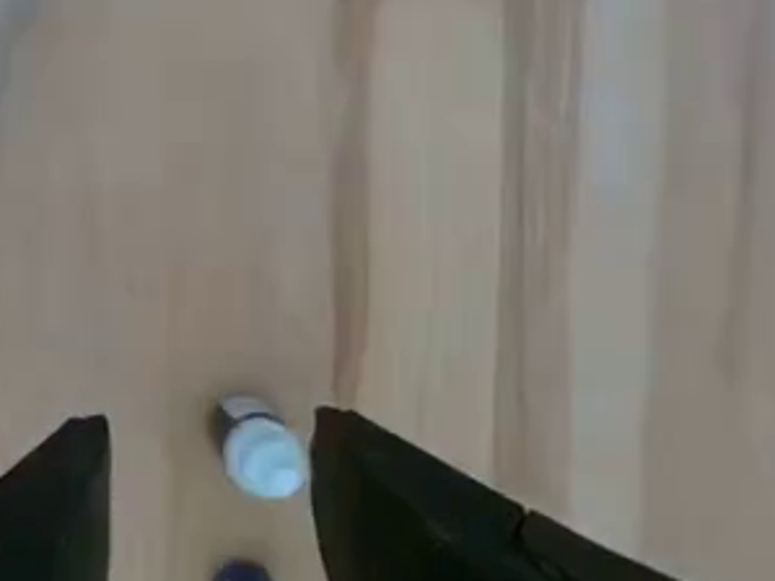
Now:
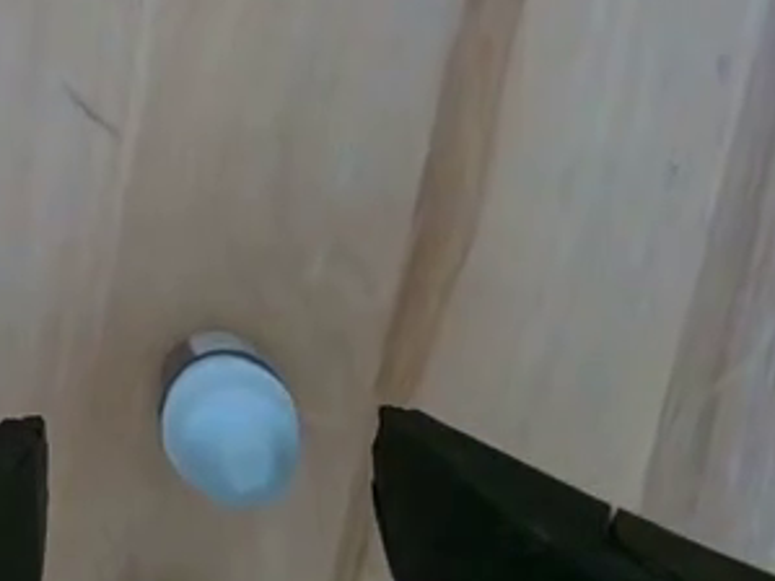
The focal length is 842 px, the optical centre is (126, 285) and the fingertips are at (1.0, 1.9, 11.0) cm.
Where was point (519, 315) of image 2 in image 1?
[402, 356]
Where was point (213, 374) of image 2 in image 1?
[250, 430]
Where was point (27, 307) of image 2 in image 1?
[119, 398]
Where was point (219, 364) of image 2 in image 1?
[252, 424]
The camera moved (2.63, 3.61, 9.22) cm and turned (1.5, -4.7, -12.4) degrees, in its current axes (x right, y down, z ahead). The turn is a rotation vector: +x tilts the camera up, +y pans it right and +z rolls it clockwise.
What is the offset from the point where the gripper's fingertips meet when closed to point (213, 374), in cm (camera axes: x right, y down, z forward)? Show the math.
Match in image 1: (250, 430)
Lens distortion: small
Corrected for the turn = (250, 430) rotated by (-1.5, 4.7, 12.4) degrees = (285, 486)
Disparity in y = 486 − 374 = 112 px
Pixels from centre = 486 − 285 = 201 px
Depth = (focal length × move down − pixels from centre × move ahead) ÷ disparity = (842 × 3.61 − 201 × 9.22) ÷ 112 = (3039.62 − 1853.22) ÷ 112 = 1186.4 ÷ 112 = 10.6 cm
Right of the camera = (x − centre x) × depth ÷ focal length = (213 − 126) × 10.6 ÷ 842 = 1.1 cm
Down from the camera = (y − centre y) × depth ÷ focal length = (374 − 285) × 10.6 ÷ 842 = 1.1 cm
Offset = (right, down, depth) − fingertips = (1.1, 1.1, 10.6) − (1.0, 1.9, 11.0) = (0.1, -0.8, -0.4) cm
Would the fingertips close on that exact spot? yes
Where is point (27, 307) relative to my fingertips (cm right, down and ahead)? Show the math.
Match in image 1: (119, 398)
Lens distortion: small
Corrected for the turn = (119, 398) rotated by (-1.5, 4.7, 12.4) degrees = (161, 424)
Disparity in x = 161 − 27 = 134 px
Pixels from centre = 161 − 126 = 35 px
Depth = (focal length × move right − pixels from centre × move ahead) ÷ disparity = (842 × 2.63 − 35 × 9.22) ÷ 134 = (2214.46 − 322.7) ÷ 134 = 1891.76 ÷ 134 = 14.1 cm
Right of the camera = (x − centre x) × depth ÷ focal length = (27 − 126) × 14.1 ÷ 842 = -1.7 cm
Down from the camera = (y − centre y) × depth ÷ focal length = (307 − 285) × 14.1 ÷ 842 = 0.4 cm
Offset = (right, down, depth) − fingertips = (-1.7, 0.4, 14.1) − (1.0, 1.9, 11.0) = (-2.7, -1.5, 3.1) cm
Would the fingertips close on that exact spot? no
